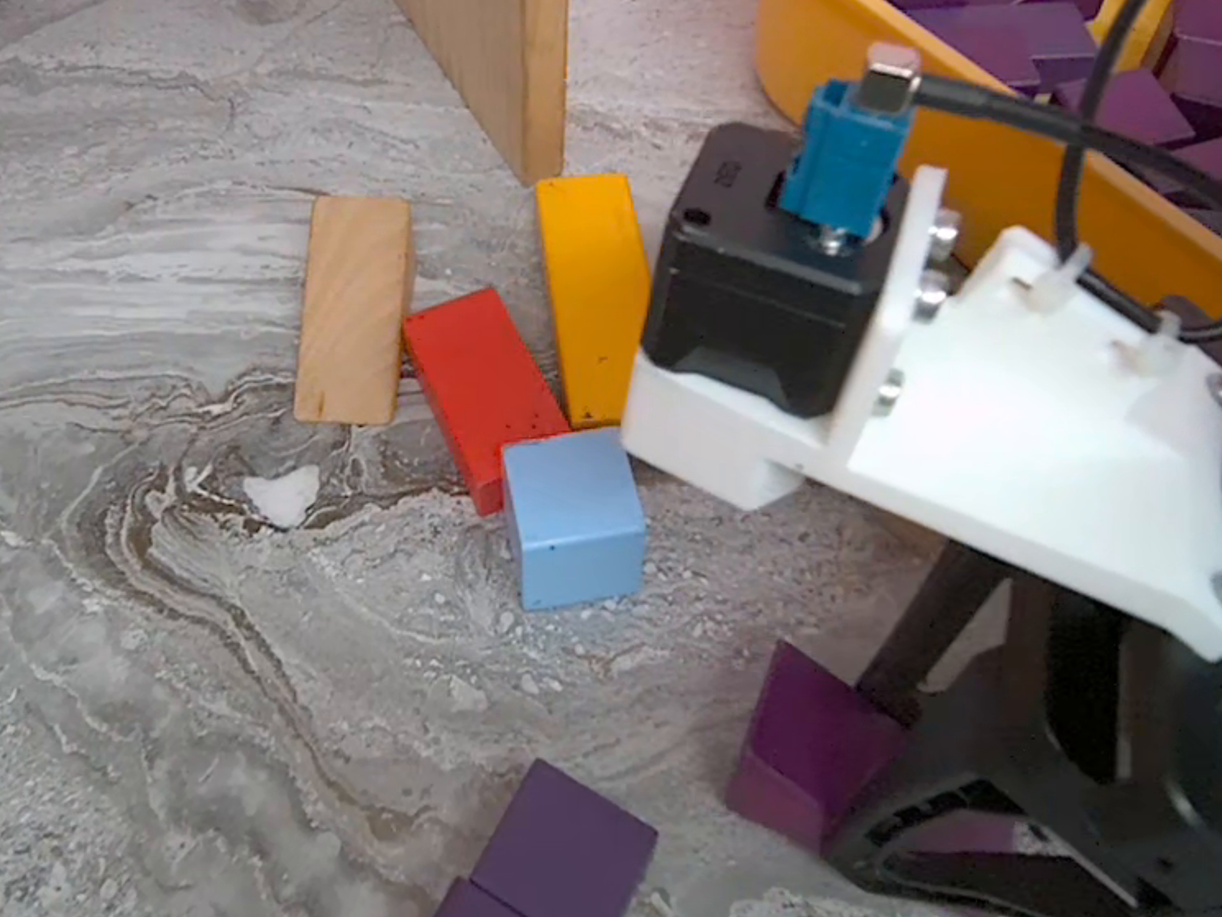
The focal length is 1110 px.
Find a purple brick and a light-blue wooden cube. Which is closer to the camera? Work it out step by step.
Purple brick: at (569, 847), depth ≈ 23.4 cm
Light-blue wooden cube: at (580, 533), depth ≈ 26.0 cm
Compare the depths: 23.4 < 26.0
Closer to the camera: purple brick
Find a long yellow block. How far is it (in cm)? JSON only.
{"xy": [592, 224], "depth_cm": 33.8}
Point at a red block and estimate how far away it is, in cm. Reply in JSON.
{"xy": [482, 382], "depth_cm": 30.6}
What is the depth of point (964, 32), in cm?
35.8
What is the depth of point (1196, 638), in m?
0.151
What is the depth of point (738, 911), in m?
0.240
